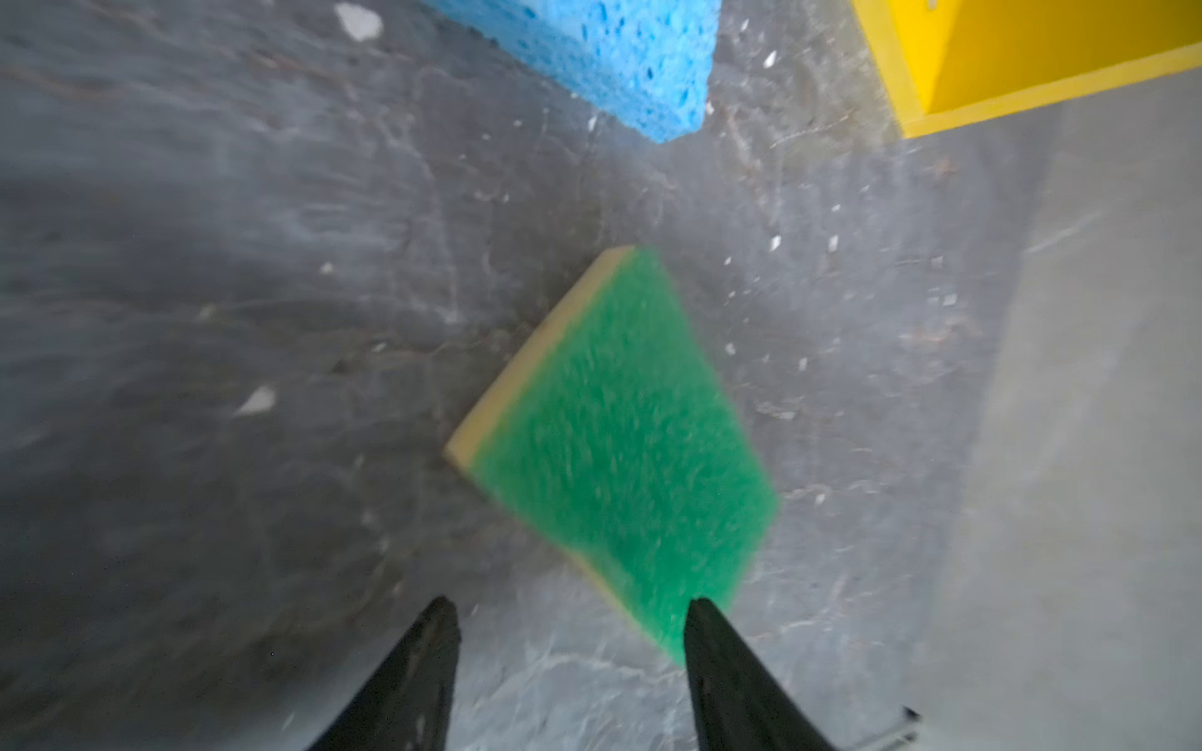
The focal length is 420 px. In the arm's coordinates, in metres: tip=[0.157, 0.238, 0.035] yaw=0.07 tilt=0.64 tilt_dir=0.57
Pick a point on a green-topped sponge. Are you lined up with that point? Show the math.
Green-topped sponge: pixel (625, 442)
Where the gripper would land if it went straight down: (510, 551)
Gap right in the image ≈ 0.028 m
Gap up in the image ≈ 0.029 m
Image right, in the arm's axes = (cos(yaw), sin(yaw)) = (cos(0.07), sin(0.07)) = (0.998, 0.070)
Image up, in the arm's axes = (-sin(yaw), cos(yaw)) = (-0.070, 0.998)
Move = gap right × image right + gap up × image up = 0.028 × (0.998, 0.070) + 0.029 × (-0.070, 0.998) = (0.026, 0.031) m
New position = tip + move = (0.157, 0.238) + (0.026, 0.031) = (0.183, 0.269) m
Length of the move = √(0.026² + 0.031²) = 0.040 m
Lined up (within 0.02 m)? 0.040 ≥ 0.02, so no
